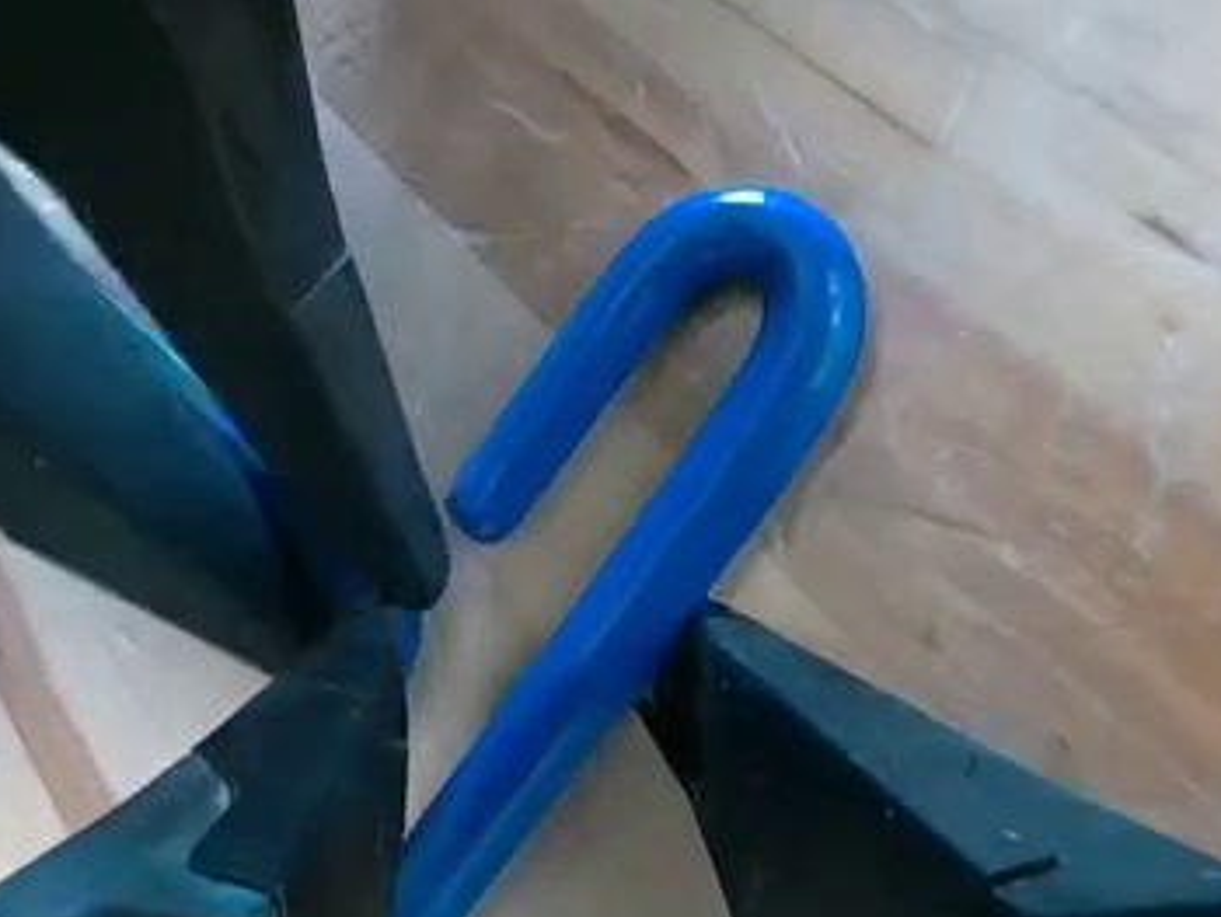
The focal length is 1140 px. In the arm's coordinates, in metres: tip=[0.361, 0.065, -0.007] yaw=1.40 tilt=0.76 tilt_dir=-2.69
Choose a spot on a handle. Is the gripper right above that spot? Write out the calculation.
Handle: pixel (622, 650)
Spot straight below the gripper: (567, 655)
Offset right in the image ≈ 0.005 m
Offset up in the image ≈ 0.000 m
Image right, in the arm's axes = (cos(yaw), sin(yaw)) = (cos(1.40), sin(1.40)) = (0.170, 0.985)
Image up, in the arm's axes = (-sin(yaw), cos(yaw)) = (-0.985, 0.170)
Move = offset right * image right + offset up * image up = 0.005 * (0.170, 0.985) + 0.000 * (-0.985, 0.170) = (0.001, 0.005) m
Goal = tip + move = (0.361, 0.065) + (0.001, 0.005) = (0.362, 0.070) m
Length of the move = sqrt(0.001^2 + 0.005^2) = 0.005 m
Lined up (within 0.02 m)? 0.005 < 0.02, so yes
